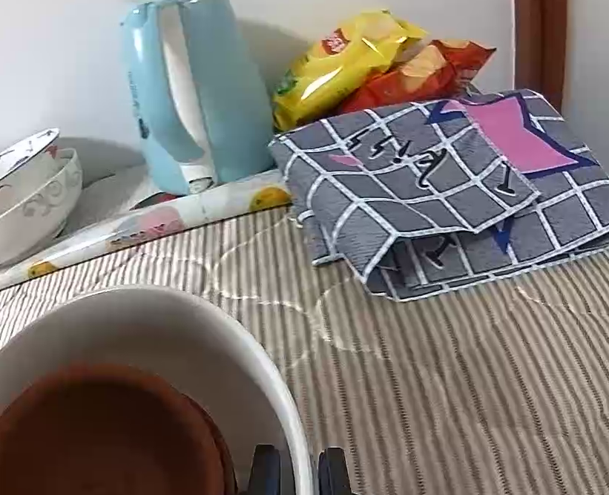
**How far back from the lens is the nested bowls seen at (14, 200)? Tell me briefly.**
I'd estimate 41.0 cm.

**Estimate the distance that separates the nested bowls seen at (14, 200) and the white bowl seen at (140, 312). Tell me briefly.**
Close to 38.3 cm.

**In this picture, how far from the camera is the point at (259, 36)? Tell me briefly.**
The point at (259, 36) sits about 51.6 cm away.

